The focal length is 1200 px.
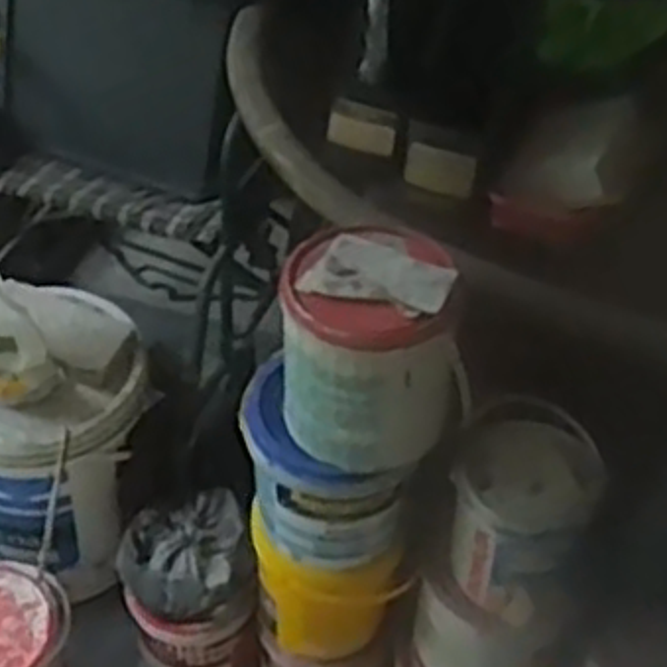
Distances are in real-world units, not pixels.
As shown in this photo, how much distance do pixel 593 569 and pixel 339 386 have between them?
0.611 meters

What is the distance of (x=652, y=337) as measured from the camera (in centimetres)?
147.8

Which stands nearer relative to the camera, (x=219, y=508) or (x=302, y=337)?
(x=302, y=337)

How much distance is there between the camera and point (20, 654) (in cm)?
151.2

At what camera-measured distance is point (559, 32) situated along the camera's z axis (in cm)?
153.8

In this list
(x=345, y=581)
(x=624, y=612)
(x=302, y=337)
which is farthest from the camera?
(x=624, y=612)

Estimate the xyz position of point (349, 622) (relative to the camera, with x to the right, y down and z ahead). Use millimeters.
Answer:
(18, 351, 1507)

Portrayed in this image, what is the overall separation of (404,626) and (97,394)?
49.6cm

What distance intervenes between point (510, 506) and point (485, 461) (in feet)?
0.176

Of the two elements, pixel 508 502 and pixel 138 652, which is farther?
pixel 138 652

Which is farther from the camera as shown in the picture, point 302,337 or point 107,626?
point 107,626

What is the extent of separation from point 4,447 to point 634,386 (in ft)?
2.657

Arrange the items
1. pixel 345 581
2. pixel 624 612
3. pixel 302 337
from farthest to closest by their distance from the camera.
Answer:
pixel 624 612 > pixel 345 581 > pixel 302 337

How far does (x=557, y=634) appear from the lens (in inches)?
54.84

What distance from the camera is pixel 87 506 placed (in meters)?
1.685

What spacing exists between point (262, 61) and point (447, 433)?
58.4 centimetres

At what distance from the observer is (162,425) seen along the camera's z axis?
179.5 centimetres

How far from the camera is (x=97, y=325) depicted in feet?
5.546

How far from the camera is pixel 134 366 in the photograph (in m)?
1.662

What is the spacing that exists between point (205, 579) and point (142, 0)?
0.797 m

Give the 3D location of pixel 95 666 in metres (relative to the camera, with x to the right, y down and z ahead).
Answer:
(-0.329, 0.456, 1.690)

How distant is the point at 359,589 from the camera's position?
58.14 inches

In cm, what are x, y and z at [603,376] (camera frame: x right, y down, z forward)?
(34.4, 5.4, 156.4)
